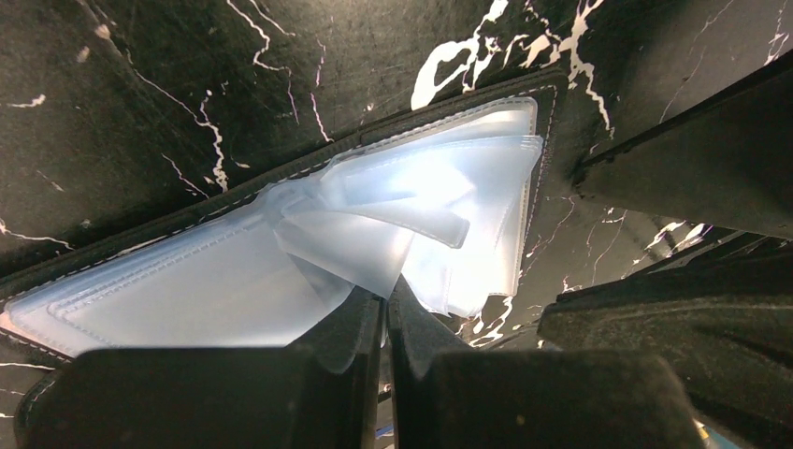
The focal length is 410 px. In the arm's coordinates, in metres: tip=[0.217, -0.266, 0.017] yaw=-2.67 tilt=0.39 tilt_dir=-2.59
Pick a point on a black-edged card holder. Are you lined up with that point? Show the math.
Black-edged card holder: pixel (168, 282)
Where the gripper would land: (379, 270)
Error right in the image ≈ -0.061 m
Error up in the image ≈ 0.034 m (measured in the arm's xy plane; from this camera angle, the point appears below the landing spot)
Image right, in the arm's axes = (cos(yaw), sin(yaw)) = (cos(-2.67), sin(-2.67)) = (-0.891, -0.454)
Image up, in the arm's axes = (-sin(yaw), cos(yaw)) = (0.454, -0.891)
Move = error right · image right + error up · image up = -0.061 · (-0.891, -0.454) + 0.034 · (0.454, -0.891) = (0.070, -0.003) m
New position = tip + move = (0.217, -0.266) + (0.070, -0.003) = (0.287, -0.269) m
Length of the move = √(0.070² + (-0.003)²) = 0.070 m
Lined up (within 0.02 m)? 0.070 ≥ 0.02, so no
